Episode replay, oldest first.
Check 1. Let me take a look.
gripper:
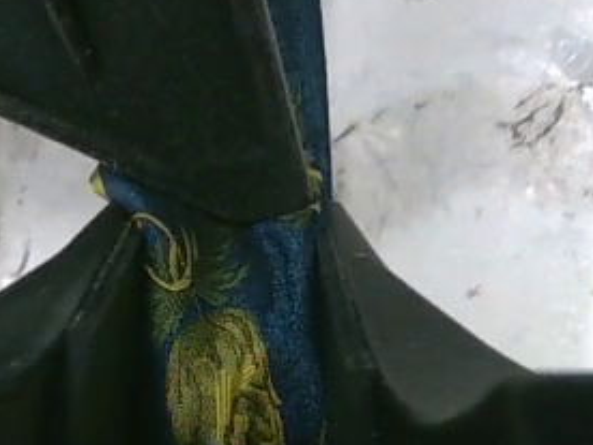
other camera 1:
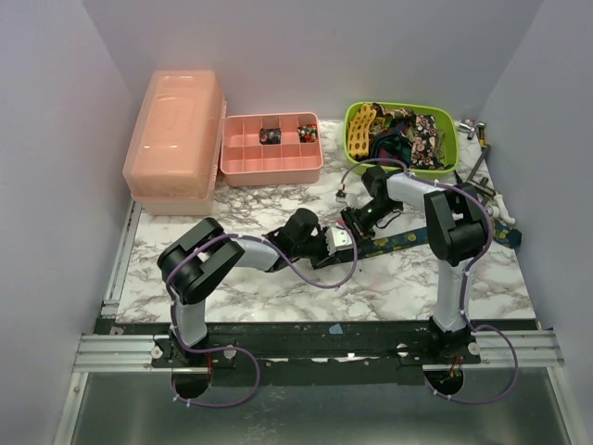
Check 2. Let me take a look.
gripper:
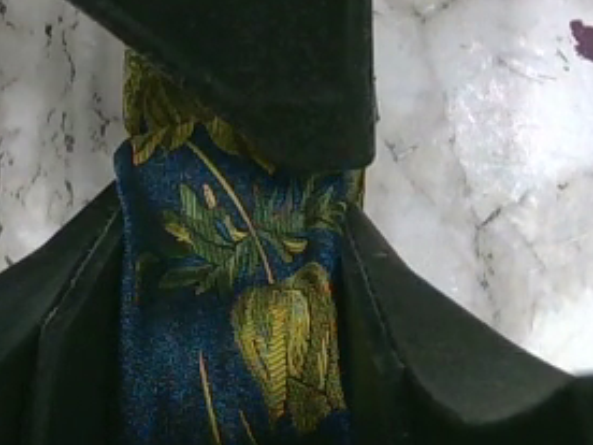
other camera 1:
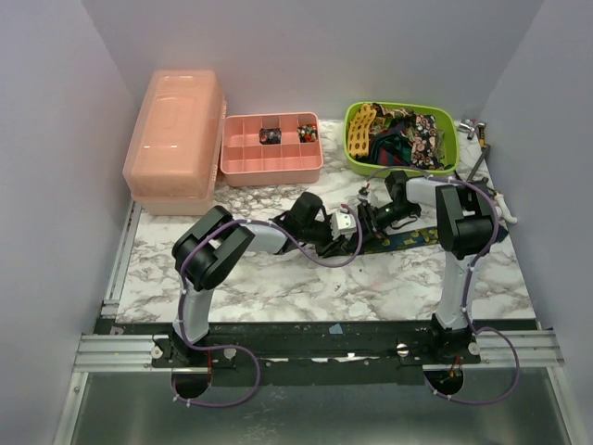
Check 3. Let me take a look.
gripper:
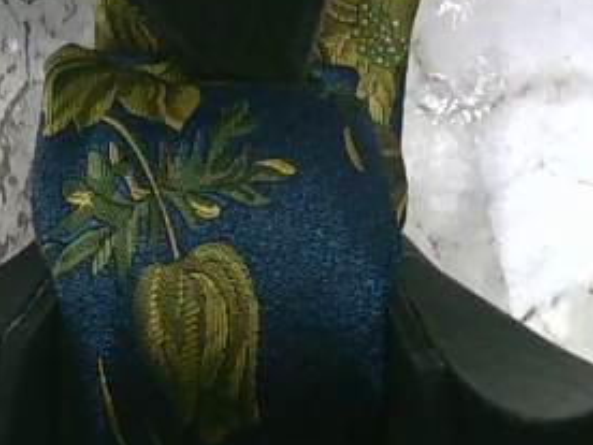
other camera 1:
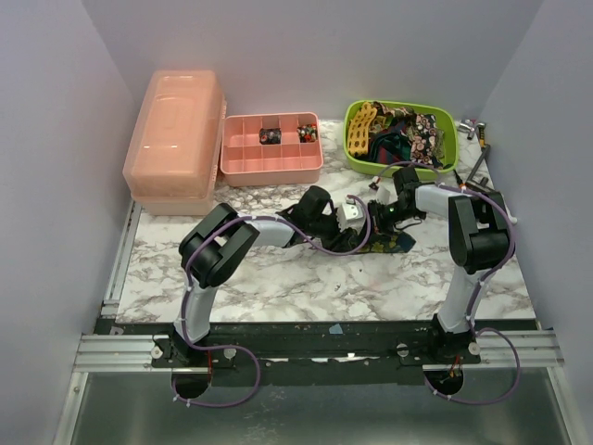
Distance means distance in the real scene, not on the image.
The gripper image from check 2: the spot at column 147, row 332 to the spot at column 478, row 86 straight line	0.08 meters
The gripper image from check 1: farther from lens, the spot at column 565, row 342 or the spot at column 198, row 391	the spot at column 565, row 342
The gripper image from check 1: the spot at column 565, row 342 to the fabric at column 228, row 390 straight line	0.07 meters
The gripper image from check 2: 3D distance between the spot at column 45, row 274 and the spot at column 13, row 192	0.05 meters
